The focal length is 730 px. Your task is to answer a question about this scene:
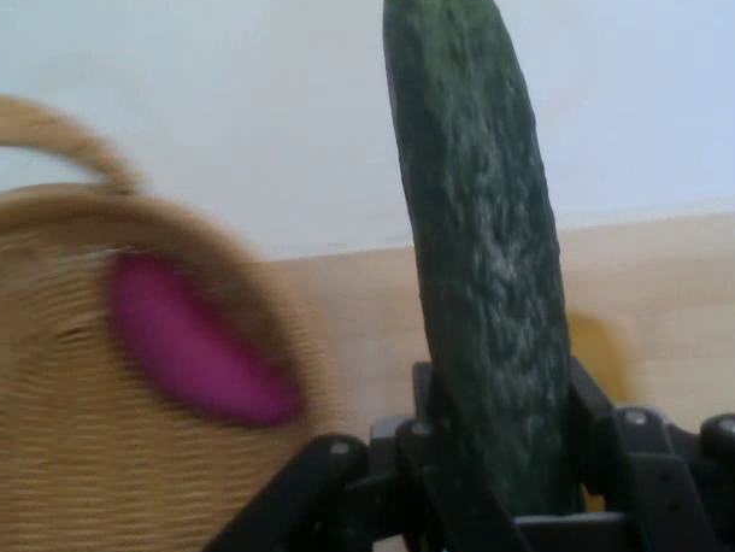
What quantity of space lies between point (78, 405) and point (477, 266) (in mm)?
273

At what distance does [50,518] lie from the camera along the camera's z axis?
0.332 meters

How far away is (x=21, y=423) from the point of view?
35.1 centimetres

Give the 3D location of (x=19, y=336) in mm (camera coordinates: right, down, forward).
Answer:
(-171, 30, 361)

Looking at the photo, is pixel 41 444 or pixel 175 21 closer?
pixel 41 444

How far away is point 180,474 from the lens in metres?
0.336

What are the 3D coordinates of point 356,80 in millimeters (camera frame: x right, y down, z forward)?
(-7, -117, 435)

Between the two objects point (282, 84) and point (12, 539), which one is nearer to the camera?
point (12, 539)

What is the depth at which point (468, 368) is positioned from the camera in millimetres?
142

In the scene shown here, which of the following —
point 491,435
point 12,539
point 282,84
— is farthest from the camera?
point 282,84

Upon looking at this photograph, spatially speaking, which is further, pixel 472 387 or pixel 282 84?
pixel 282 84

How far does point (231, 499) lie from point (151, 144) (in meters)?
0.220

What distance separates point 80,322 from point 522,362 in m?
0.283

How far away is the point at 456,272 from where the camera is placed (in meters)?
0.142

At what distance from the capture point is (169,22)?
0.459 m

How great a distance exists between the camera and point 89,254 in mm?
364

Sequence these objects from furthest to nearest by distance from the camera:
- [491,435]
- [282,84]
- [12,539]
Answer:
[282,84]
[12,539]
[491,435]

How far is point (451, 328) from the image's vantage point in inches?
5.65

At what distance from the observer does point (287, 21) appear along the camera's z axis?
1.477 feet

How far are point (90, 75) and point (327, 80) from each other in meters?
0.147

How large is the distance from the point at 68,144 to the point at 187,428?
0.455 feet

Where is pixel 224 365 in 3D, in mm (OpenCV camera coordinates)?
(-66, 42, 339)

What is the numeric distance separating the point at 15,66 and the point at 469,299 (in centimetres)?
42.2
